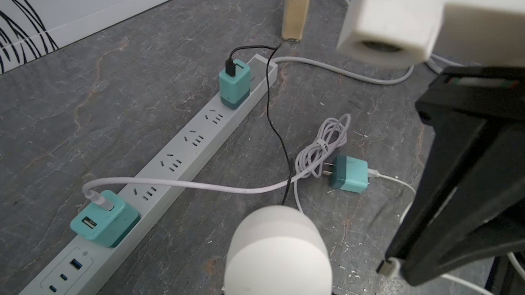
* **the teal plug at pixel <102, 226> breadth:** 4.4 cm
* **camera range to the teal plug at pixel <102, 226>:** 18.8 cm
